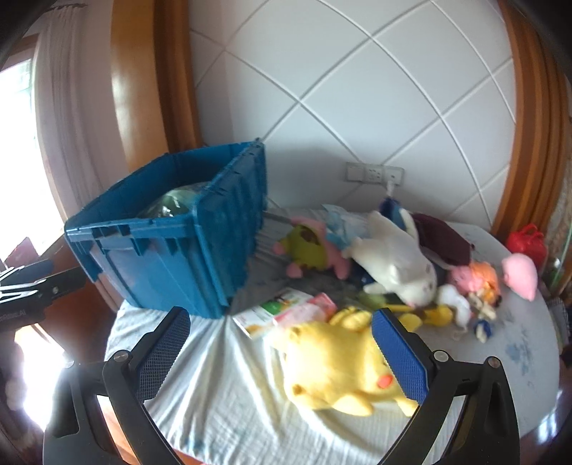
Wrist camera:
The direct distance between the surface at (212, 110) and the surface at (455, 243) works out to 40.4 inches.
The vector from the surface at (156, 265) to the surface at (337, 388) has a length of 15.1 inches.
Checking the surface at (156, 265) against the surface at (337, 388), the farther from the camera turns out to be the surface at (156, 265).
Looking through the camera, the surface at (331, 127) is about 30.6 inches away.
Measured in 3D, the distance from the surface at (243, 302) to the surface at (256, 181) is 13.1 inches.
